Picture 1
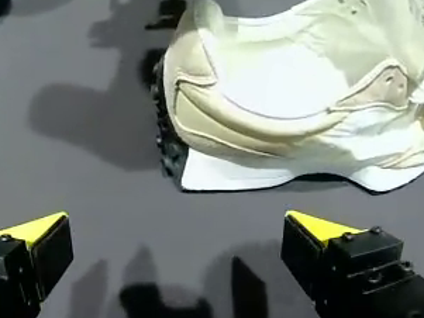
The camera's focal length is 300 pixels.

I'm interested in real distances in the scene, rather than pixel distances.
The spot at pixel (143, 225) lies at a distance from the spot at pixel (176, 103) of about 9.5 centimeters.
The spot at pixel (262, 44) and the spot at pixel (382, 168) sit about 13.2 centimeters from each other.
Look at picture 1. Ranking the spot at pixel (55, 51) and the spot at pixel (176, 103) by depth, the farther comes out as the spot at pixel (55, 51).
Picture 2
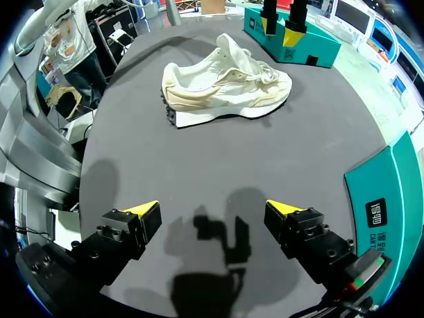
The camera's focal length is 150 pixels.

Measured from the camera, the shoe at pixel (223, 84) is 21.5 centimeters away.
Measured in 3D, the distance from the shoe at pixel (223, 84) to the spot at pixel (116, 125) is 28.7 centimeters.
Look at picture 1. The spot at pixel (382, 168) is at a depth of 20.6 centimeters.
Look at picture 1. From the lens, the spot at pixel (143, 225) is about 20.6 centimeters away.
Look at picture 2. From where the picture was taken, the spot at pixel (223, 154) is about 26.7 centimeters away.
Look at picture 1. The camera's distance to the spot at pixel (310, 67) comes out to 19.9 centimeters.
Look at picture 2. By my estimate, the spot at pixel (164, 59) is 42.2 centimeters from the camera.
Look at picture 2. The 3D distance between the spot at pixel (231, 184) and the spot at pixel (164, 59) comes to 48.2 centimeters.
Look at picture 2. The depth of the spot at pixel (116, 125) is 31.5 centimeters.
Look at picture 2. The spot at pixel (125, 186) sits 25.3 centimeters from the camera.
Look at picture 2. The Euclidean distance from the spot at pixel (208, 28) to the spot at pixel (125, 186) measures 79.8 centimeters.
